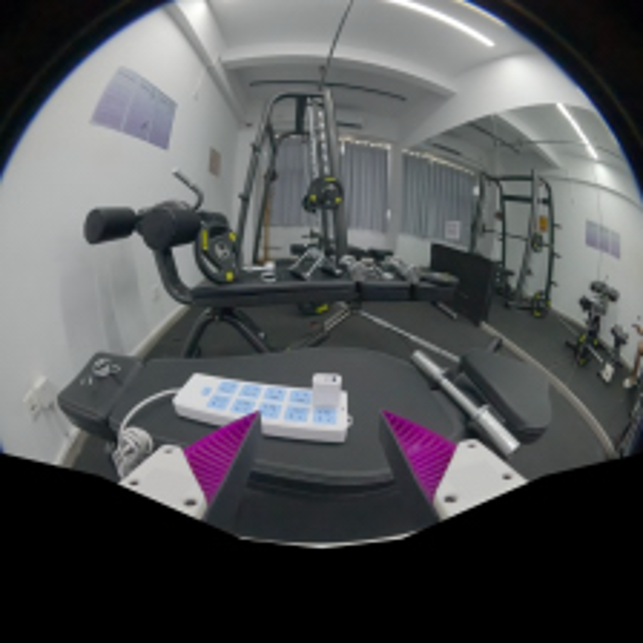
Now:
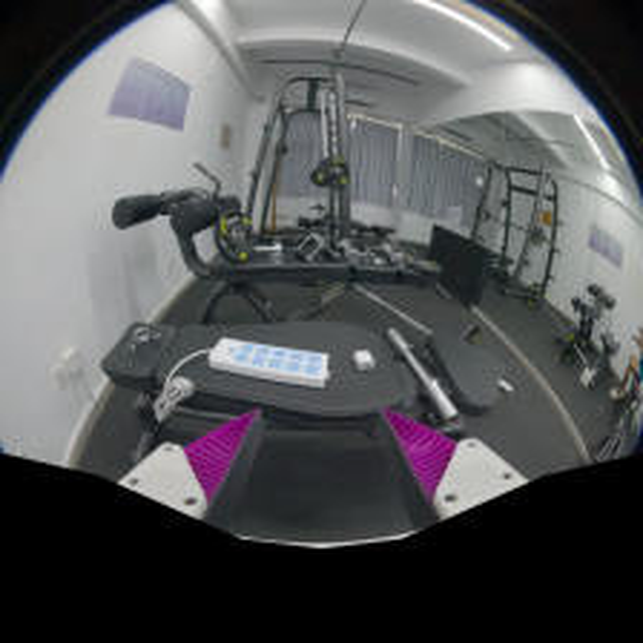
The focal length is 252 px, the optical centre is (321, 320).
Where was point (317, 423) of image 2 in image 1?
[338, 495]
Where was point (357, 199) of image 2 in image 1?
[351, 225]
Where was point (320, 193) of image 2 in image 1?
[312, 220]
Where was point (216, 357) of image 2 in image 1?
[184, 400]
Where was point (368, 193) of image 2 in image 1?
[362, 219]
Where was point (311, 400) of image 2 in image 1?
[327, 463]
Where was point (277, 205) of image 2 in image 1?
[268, 235]
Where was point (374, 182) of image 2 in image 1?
[367, 206]
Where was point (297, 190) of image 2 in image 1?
[288, 220]
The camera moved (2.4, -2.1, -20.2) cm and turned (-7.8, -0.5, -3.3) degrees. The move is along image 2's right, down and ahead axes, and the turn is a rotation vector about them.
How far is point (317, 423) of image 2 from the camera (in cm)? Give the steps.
In image 1: (338, 495)
Lens distortion: too large to triangulate
Depth ≈ 52.8 cm
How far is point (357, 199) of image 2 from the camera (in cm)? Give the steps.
In image 1: (351, 225)
Lens distortion: too large to triangulate
Depth ≈ 438.2 cm
